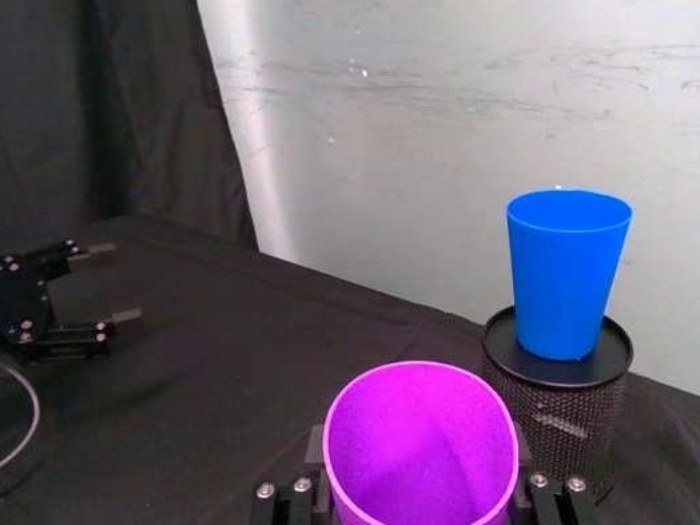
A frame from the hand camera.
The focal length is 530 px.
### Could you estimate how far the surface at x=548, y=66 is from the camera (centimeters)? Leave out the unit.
63.8

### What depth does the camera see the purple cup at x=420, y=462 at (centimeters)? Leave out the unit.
16.9

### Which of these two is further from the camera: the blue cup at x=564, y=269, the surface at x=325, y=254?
surface at x=325, y=254

